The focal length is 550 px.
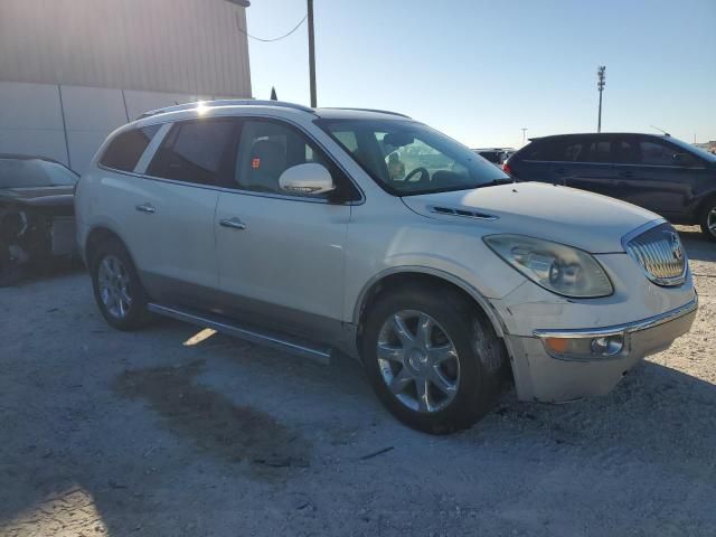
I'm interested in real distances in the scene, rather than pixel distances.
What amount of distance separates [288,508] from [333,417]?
85 cm

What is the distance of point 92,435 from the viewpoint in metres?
3.03

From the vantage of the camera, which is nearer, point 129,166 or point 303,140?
point 303,140

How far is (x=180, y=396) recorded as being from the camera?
3.49 m

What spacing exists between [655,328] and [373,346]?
141cm

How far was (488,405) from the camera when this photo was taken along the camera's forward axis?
2.76 meters

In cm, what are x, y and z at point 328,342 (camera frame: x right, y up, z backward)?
(-18, -45, -330)

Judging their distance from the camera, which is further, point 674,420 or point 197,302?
point 197,302

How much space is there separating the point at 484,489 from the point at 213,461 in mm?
1334

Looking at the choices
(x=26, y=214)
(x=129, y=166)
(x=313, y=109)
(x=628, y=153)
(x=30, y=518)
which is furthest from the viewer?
(x=628, y=153)

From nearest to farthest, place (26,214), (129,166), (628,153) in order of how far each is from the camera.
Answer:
(129,166), (26,214), (628,153)

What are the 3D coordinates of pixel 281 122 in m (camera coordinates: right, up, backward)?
(-0.50, 0.95, -3.56)

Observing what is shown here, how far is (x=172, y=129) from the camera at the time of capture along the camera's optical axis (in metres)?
4.27

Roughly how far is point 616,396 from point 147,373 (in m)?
3.12

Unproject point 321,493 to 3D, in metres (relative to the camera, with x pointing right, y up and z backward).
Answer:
(-0.16, -1.02, -2.47)

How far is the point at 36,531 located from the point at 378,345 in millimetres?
1771

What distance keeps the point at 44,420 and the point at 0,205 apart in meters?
4.25

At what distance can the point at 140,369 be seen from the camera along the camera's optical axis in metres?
3.94

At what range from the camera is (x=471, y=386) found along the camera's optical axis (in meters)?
2.69

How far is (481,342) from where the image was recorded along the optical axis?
2.65 m

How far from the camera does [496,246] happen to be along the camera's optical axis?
8.59 feet

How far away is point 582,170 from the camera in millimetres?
9180

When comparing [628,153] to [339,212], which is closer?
[339,212]
